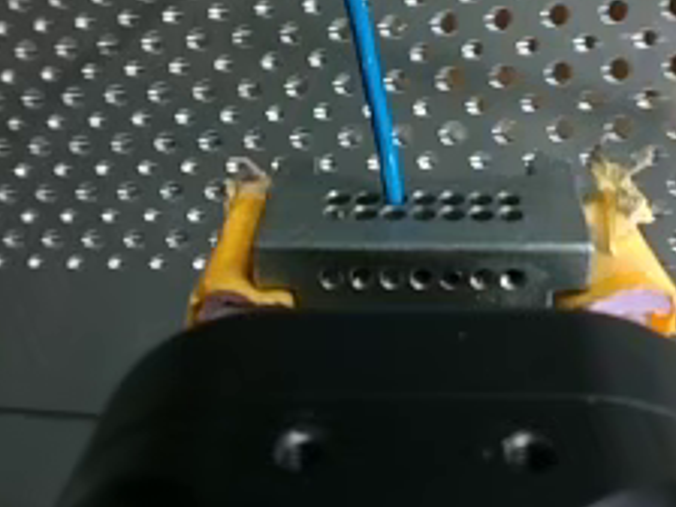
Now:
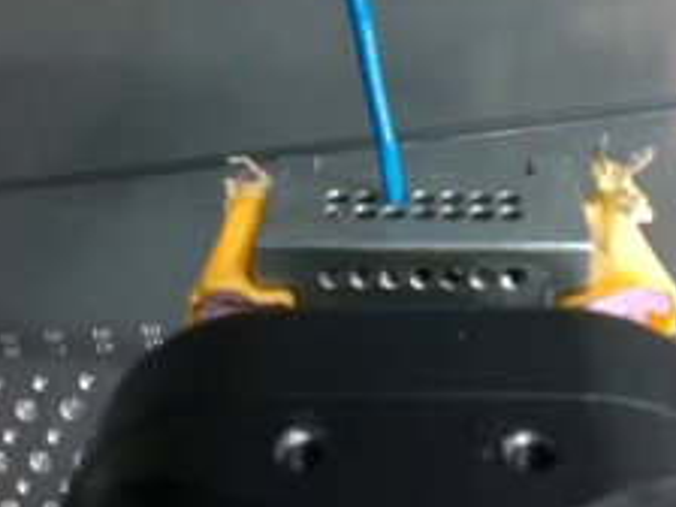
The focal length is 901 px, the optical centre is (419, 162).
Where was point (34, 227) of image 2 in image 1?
[11, 443]
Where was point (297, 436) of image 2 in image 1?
on the gripper
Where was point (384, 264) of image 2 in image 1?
moved
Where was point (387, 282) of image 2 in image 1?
moved
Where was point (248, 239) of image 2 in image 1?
on the gripper
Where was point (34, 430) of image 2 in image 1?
out of view
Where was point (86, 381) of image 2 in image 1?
out of view
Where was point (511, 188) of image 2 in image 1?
on the gripper
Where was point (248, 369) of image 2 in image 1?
on the gripper
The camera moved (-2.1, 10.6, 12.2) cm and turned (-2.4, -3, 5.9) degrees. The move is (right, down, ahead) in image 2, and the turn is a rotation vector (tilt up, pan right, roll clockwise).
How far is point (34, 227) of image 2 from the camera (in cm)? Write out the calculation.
Same point in image 1: (11, 443)
Lens distortion: small
Corrected for the turn = (11, 443) rotated by (2.4, 3, -5.9) degrees = (99, 433)
Disparity in y = 433 - 227 = 206 px
Pixels from centre = 433 - 162 = 271 px
Depth = (focal length · move down - pixels from centre · move ahead) / disparity = (901 · 10.6 - 271 · 12.2) / 206 = (9550.6 - 3306.2) / 206 = 6244.4 / 206 = 30.3 cm
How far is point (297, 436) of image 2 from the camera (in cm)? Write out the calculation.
Same point in image 1: it moves with the camera, so can't triangulate
Depth ≈ 7.3 cm
